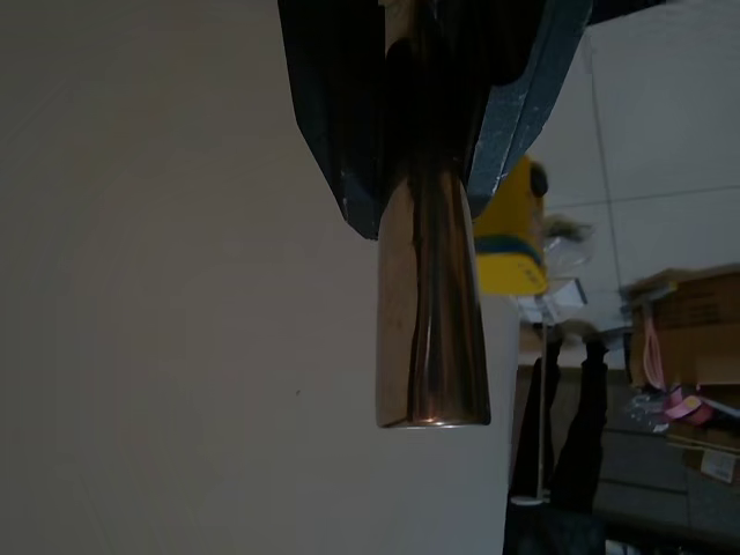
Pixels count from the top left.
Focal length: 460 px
Q1. Tell me: pixel (x=676, y=394) or pixel (x=609, y=75), which is nearer the camera? Tell me briefly.
A1. In the depth comparison of pixel (x=676, y=394) and pixel (x=609, y=75), the closer one is pixel (x=609, y=75).

Q2. Report the depth value at pixel (x=689, y=169). Tell me briefly.
A2. Measured from the camera, pixel (x=689, y=169) is 90.8 cm away.

Q3. Quick one: depth of pixel (x=621, y=67)? Tell me briefly.
A3. The camera sees pixel (x=621, y=67) at a depth of 78.2 cm.

